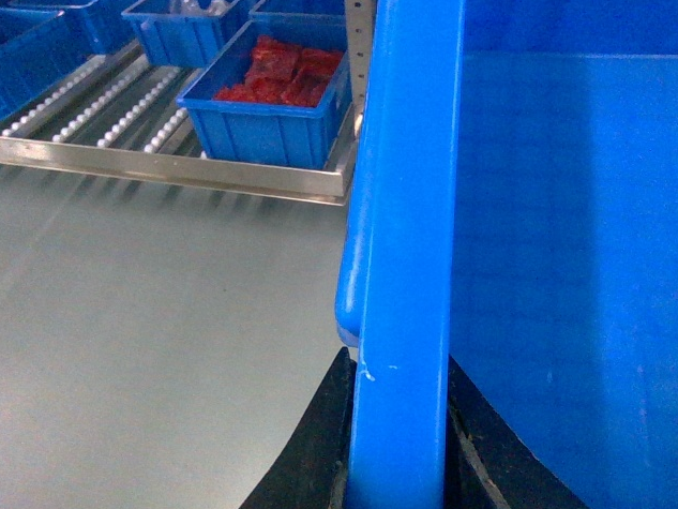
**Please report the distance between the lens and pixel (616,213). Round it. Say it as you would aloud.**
twenty-four centimetres

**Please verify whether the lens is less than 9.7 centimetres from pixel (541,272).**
no

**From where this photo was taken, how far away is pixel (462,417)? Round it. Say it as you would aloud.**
seven centimetres

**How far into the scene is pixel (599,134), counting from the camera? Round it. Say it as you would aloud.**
twenty-five centimetres

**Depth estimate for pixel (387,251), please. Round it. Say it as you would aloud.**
eight centimetres

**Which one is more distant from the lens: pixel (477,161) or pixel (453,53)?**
pixel (477,161)

